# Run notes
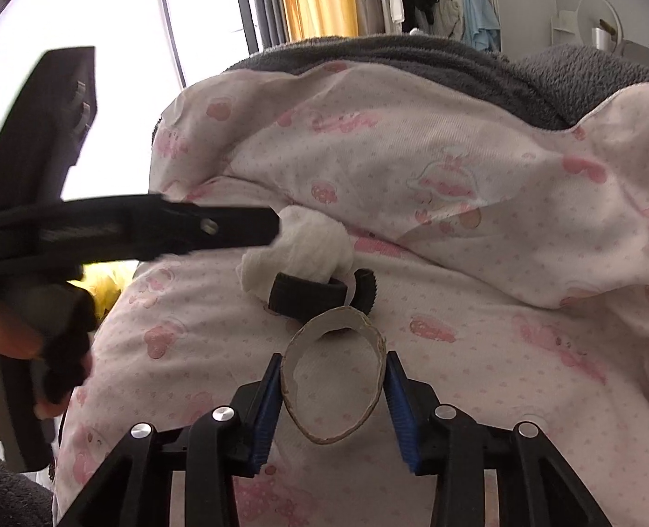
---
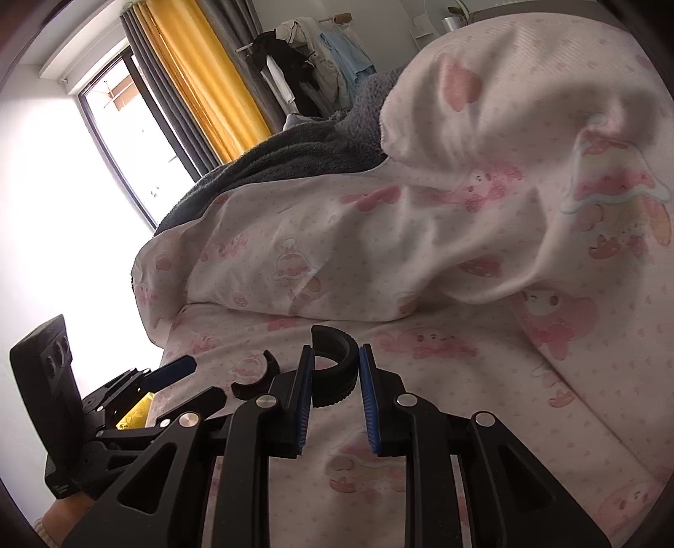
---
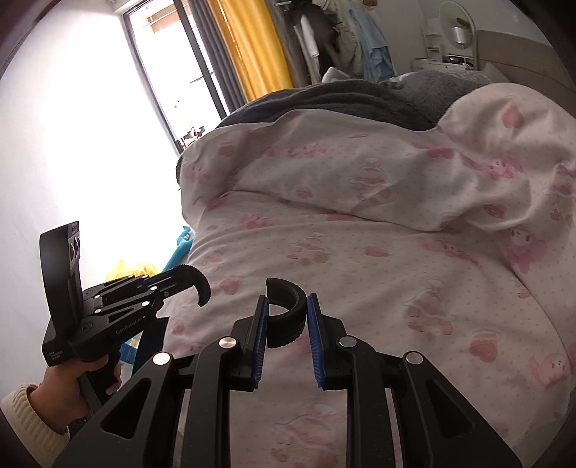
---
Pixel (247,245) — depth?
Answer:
about 30.2 cm
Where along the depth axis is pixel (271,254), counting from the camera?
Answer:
about 27.8 cm
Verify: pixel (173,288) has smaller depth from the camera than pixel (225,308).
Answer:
yes
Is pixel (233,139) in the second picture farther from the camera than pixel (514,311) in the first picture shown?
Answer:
yes
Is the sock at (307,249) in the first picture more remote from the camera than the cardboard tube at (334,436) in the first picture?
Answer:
yes
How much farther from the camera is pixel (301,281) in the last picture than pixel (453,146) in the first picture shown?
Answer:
6.6 cm
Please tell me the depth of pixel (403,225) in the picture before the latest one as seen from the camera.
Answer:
about 17.2 cm
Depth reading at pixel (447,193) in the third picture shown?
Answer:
about 19.8 cm
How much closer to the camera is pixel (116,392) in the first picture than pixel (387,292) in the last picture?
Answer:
5.7 cm
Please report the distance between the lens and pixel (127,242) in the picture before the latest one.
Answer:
about 149.9 cm
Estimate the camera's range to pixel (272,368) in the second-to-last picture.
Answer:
about 21.9 cm
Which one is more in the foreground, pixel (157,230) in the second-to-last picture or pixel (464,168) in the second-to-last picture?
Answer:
pixel (464,168) in the second-to-last picture
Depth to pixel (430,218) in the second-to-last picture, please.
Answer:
about 15.4 cm
